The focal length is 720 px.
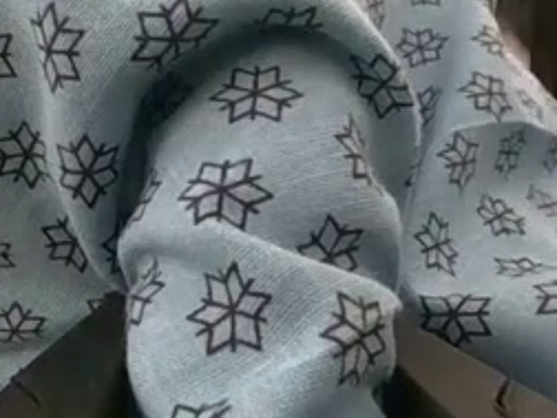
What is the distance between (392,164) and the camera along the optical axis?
0.324 ft

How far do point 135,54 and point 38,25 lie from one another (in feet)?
0.046

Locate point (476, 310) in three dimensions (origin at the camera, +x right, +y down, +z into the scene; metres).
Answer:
(0.028, 0.014, 0.108)

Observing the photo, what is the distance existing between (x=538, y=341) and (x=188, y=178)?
57 mm

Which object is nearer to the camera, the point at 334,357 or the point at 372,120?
the point at 334,357

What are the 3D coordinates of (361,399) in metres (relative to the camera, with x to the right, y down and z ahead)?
(0.008, 0.020, 0.076)

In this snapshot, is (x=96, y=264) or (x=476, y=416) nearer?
(x=476, y=416)

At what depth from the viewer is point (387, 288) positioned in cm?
8.8

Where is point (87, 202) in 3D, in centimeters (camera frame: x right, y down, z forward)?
(-2.4, -0.1, 8.9)

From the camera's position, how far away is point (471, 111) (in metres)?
0.127

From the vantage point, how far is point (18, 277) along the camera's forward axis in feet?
0.339

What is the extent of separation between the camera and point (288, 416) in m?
0.071

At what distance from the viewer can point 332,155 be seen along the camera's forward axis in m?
0.084

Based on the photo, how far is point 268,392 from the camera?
0.234 feet

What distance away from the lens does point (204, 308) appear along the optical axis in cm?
7.6

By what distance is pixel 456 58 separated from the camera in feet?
0.429

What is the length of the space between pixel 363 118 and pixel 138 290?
35mm

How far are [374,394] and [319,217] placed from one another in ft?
0.065

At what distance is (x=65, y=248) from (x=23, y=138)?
0.68 inches

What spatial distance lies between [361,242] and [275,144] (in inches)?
0.59
